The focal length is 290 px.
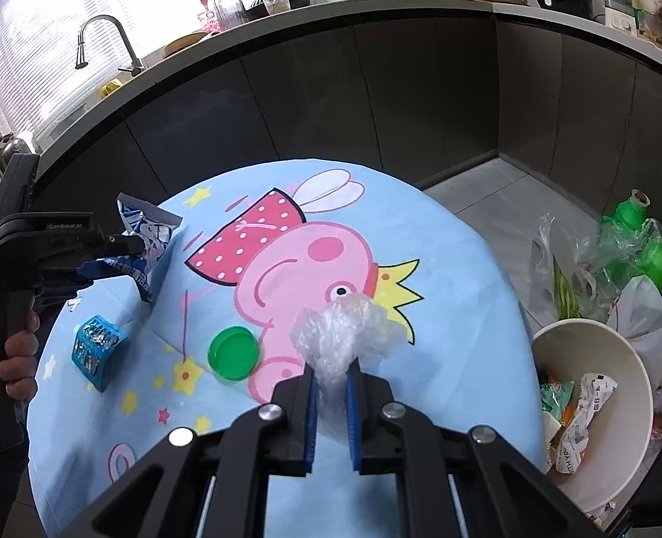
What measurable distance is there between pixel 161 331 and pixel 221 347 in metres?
0.080

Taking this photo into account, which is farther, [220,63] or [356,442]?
[220,63]

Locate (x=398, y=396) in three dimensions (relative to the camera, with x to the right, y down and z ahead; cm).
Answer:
(3.6, 6.8, 14.3)

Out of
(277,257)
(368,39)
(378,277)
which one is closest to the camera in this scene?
(378,277)

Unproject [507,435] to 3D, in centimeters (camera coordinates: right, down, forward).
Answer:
(9.1, 8.4, 11.1)

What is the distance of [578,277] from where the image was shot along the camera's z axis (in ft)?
2.055

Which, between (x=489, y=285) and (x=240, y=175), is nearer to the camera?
(x=489, y=285)

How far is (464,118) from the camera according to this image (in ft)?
3.318

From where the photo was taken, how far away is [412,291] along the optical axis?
184mm

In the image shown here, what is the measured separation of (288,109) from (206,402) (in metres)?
0.795

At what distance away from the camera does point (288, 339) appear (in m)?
0.186

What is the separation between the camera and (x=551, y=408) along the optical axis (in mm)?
243

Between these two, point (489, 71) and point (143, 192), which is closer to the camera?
point (143, 192)

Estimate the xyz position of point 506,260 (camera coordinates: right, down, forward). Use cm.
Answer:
(58.5, -3.3, 85.0)

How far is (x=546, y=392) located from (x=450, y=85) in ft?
3.529

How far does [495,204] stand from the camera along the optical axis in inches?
40.56

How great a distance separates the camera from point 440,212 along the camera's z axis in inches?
9.00

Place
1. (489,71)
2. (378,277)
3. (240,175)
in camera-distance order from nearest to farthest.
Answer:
(378,277) → (240,175) → (489,71)

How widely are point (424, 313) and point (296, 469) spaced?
130 mm

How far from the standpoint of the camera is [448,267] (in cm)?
18.9

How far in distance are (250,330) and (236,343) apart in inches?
0.60

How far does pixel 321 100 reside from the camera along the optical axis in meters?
0.763

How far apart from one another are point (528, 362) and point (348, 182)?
0.754 feet
